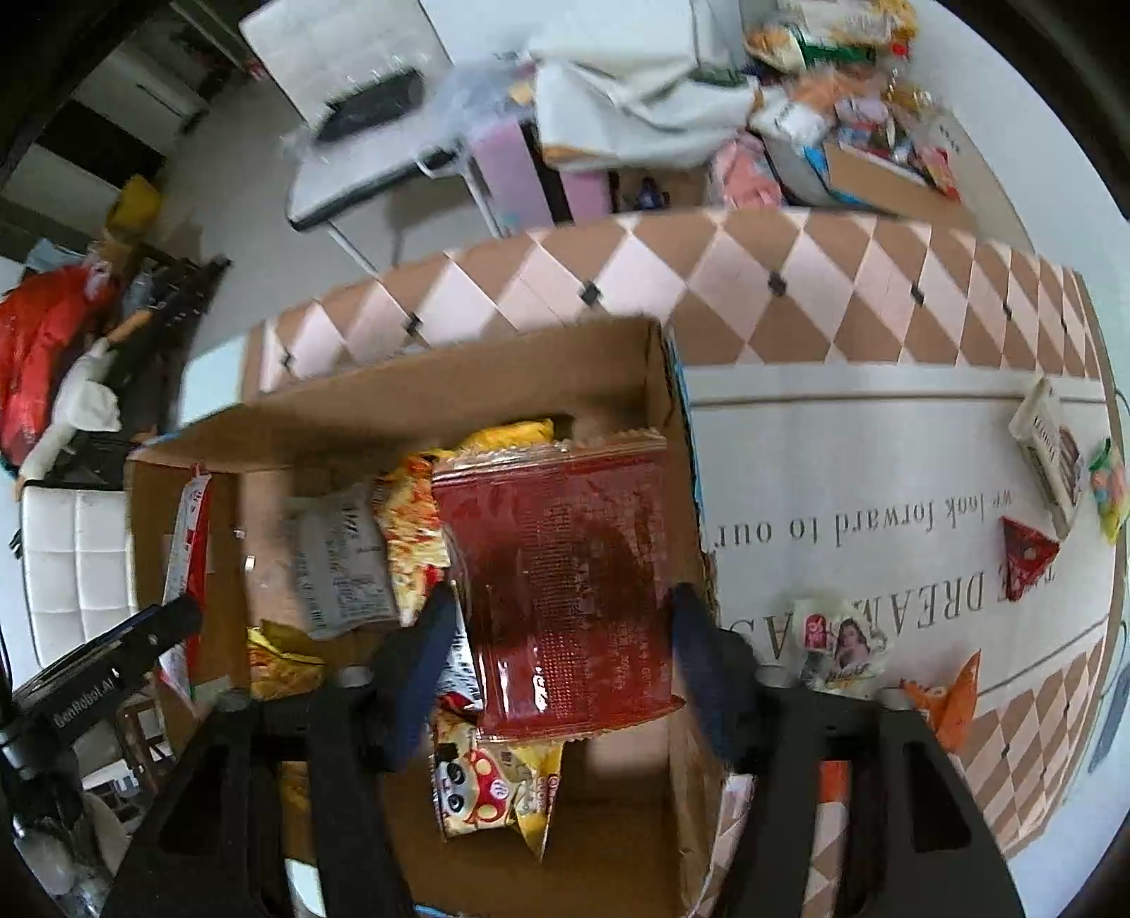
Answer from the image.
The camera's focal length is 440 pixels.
Is the dark red packet under 2 centimeters wide?
=> no
In the image, going from the box @ column 452, row 381 to the dark red packet, is the direction up or down?
=> down
How does the box @ column 452, row 381 compare with the dark red packet in distance from the camera? Answer farther or closer.
=> farther
